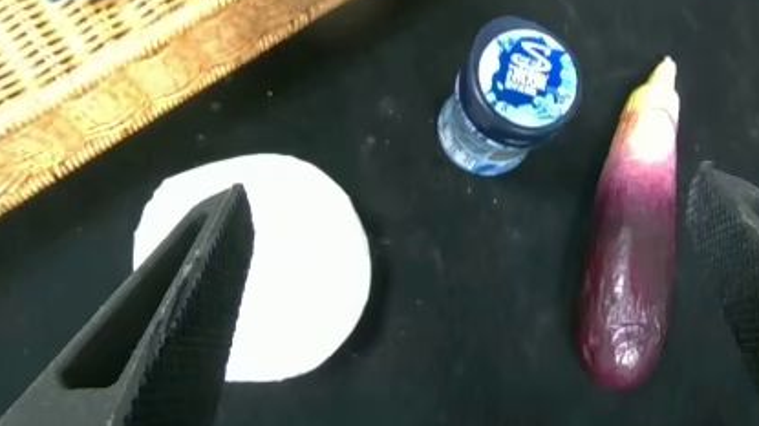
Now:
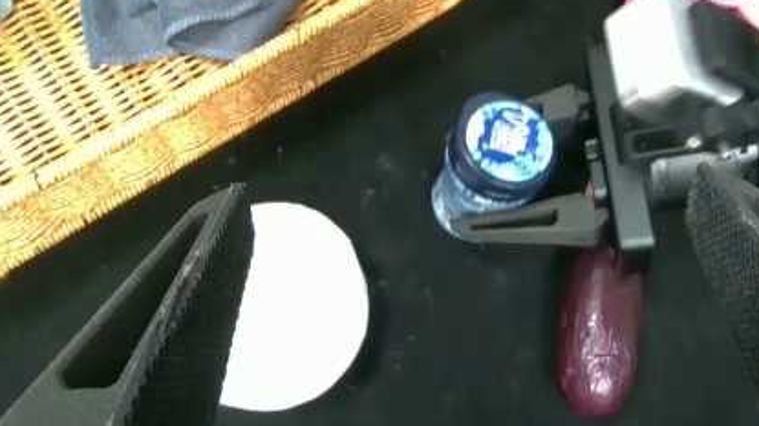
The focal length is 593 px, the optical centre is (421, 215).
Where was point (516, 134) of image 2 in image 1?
[536, 70]
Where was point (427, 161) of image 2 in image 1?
[435, 106]
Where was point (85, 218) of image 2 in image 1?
[54, 173]
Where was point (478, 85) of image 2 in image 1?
[493, 12]
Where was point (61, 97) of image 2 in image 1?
[20, 35]
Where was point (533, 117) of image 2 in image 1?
[556, 49]
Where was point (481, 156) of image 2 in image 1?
[496, 97]
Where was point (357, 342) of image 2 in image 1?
[359, 307]
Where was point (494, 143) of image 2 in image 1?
[511, 82]
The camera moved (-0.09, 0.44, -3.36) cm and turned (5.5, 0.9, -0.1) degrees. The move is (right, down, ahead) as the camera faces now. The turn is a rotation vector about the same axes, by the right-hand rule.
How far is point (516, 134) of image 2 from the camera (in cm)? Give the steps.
Match in image 1: (536, 70)
Lens distortion: small
Corrected for the turn = (536, 70) rotated by (-5.5, -0.9, 0.1) degrees = (525, 130)
Shift in x = 525 − 516 = 9 px, too small to triangulate
Depth ≈ 26.6 cm
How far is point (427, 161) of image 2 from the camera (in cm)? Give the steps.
Match in image 1: (435, 106)
Lens distortion: small
Corrected for the turn = (435, 106) rotated by (-5.5, -0.9, 0.1) degrees = (426, 164)
Shift in y = 164 − 161 = 3 px, too small to triangulate
Depth ≈ 34.2 cm
